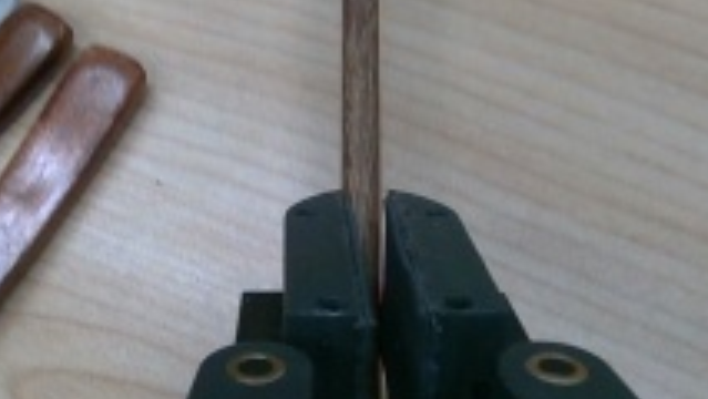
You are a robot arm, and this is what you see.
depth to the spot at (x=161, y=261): 133 mm
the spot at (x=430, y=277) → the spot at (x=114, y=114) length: 85 mm
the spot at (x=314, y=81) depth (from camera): 150 mm
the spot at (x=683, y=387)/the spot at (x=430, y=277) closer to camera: The spot at (x=430, y=277)
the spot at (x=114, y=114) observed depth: 140 mm
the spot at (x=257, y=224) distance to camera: 137 mm
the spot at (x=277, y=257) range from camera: 134 mm
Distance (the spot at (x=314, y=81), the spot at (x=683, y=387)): 89 mm
